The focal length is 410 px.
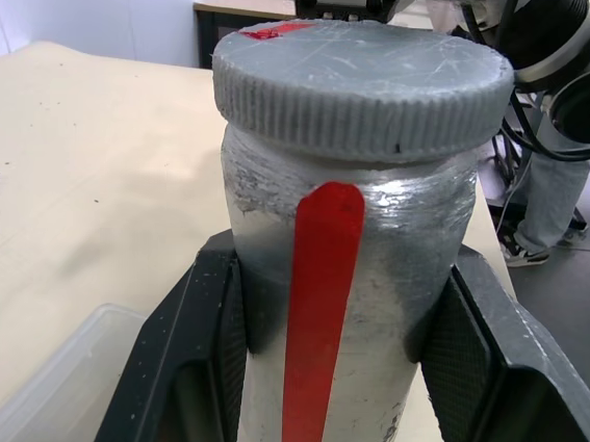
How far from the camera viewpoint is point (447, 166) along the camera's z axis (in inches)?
2.35

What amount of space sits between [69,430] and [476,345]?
0.213 meters

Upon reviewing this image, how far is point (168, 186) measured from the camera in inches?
15.13

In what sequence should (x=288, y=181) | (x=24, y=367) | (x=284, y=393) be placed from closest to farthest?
1. (x=288, y=181)
2. (x=284, y=393)
3. (x=24, y=367)

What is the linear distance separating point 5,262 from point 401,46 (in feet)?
1.070

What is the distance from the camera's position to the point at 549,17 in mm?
239

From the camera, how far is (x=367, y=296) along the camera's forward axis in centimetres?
6.4

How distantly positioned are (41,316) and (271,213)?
258 millimetres

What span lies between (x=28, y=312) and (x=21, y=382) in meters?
0.054

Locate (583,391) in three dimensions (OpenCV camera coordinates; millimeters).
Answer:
(41, 24, 57)

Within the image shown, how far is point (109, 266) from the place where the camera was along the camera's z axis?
0.298 m

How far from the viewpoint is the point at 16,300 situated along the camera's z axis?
0.883 feet

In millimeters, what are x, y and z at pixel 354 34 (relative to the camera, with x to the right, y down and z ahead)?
(11, -34, 74)

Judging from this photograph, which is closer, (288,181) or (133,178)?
(288,181)

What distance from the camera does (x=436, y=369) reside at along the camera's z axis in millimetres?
78

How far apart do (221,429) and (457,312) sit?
0.043 meters

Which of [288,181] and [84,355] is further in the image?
[84,355]

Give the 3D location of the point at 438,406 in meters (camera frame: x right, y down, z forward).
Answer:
(0.027, 0.035, 0.077)

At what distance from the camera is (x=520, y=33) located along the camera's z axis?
246 millimetres

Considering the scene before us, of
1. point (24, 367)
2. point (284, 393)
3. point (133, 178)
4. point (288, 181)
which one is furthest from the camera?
point (133, 178)

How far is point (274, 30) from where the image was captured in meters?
0.075

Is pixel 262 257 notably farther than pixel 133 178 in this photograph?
No

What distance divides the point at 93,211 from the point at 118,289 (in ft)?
0.331
